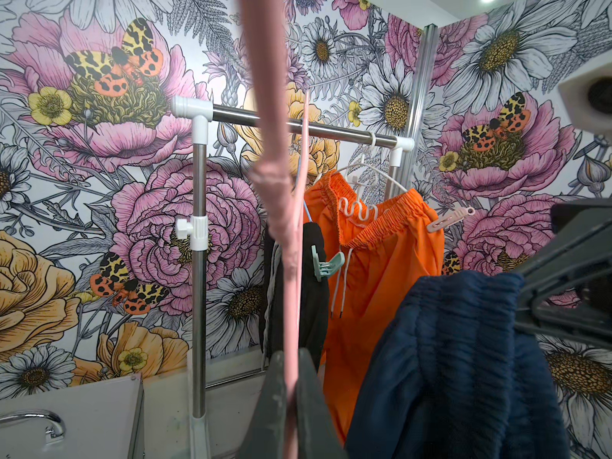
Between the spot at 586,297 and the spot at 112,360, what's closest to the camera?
the spot at 586,297
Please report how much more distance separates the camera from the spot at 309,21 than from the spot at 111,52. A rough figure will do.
20 centimetres
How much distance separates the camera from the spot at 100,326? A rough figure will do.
54 centimetres
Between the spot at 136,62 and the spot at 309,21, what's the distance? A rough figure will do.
42 centimetres
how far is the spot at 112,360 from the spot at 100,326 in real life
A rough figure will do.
9 centimetres
